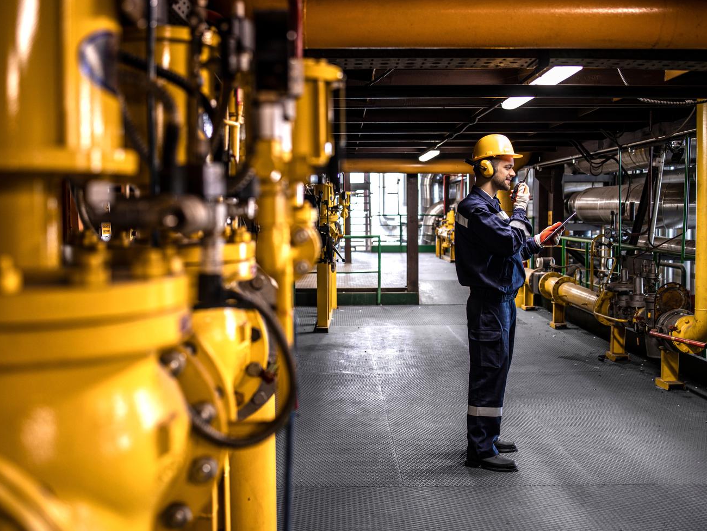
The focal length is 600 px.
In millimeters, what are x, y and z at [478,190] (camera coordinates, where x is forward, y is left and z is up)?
(3433, -705, 420)

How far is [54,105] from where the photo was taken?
29.2 inches

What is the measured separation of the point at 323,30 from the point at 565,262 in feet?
20.0

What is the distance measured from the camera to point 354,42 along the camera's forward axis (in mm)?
2281

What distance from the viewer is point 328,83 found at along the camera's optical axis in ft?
4.34

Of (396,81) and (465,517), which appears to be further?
(396,81)

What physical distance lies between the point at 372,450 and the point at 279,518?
93cm

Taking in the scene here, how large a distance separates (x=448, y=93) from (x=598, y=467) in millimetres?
2409

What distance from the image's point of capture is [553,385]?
16.2ft

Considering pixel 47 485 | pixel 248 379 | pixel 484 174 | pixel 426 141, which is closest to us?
pixel 47 485

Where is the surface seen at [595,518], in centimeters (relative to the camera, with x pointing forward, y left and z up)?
(278, -110, -115)

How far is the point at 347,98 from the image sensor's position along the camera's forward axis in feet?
14.2

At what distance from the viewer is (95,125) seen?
31.2 inches

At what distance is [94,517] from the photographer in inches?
29.7

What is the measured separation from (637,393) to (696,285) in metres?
0.95

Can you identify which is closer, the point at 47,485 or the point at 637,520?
the point at 47,485

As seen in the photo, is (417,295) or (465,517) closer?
(465,517)

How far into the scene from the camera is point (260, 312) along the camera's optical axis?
1.06 m

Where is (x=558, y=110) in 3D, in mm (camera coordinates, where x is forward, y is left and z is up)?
(5510, -1839, 1395)

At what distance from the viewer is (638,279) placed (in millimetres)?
5254

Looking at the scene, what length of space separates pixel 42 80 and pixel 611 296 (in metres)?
5.54

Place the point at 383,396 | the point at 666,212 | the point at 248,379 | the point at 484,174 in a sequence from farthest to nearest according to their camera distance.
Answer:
the point at 666,212 → the point at 383,396 → the point at 484,174 → the point at 248,379

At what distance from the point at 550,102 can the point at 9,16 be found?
4.73 metres
